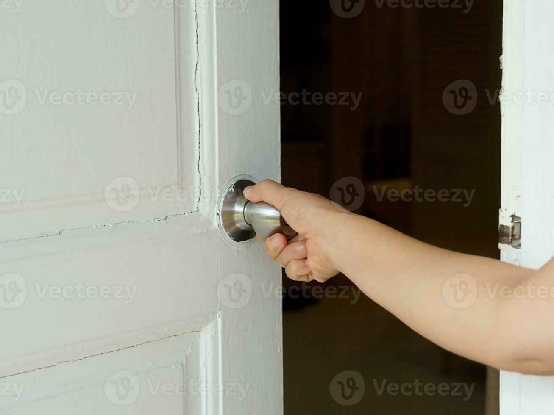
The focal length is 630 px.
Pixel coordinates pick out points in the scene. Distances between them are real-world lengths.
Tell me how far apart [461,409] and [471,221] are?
1.38 m

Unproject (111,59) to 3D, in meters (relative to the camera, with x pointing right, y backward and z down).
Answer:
(-0.20, -0.77, -0.18)

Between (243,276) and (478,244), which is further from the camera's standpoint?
(478,244)

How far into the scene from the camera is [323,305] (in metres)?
3.91

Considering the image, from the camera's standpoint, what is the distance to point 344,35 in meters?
4.34

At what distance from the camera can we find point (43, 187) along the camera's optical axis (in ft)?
2.38

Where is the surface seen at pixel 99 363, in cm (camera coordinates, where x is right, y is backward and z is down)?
(-22, -80, 20)

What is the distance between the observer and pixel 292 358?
330 cm

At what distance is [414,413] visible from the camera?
2.87 m

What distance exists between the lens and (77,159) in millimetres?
753

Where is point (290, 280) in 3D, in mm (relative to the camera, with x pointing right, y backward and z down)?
(84, -3934, 451)

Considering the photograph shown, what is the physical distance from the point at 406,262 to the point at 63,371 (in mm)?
432

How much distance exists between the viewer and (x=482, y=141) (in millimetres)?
3771

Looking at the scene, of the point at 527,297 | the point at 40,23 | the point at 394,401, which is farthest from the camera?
the point at 394,401

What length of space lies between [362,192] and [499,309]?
140 inches

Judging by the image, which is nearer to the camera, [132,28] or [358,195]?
[132,28]

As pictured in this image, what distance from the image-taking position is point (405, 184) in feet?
14.0

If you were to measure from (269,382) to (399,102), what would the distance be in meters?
3.54

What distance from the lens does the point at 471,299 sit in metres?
0.65

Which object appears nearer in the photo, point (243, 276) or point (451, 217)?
point (243, 276)

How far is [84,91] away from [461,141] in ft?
11.1

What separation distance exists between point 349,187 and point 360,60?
1014 millimetres

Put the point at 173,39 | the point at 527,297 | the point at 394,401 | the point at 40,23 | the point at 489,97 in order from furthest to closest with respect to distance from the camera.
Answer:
the point at 489,97, the point at 394,401, the point at 173,39, the point at 40,23, the point at 527,297
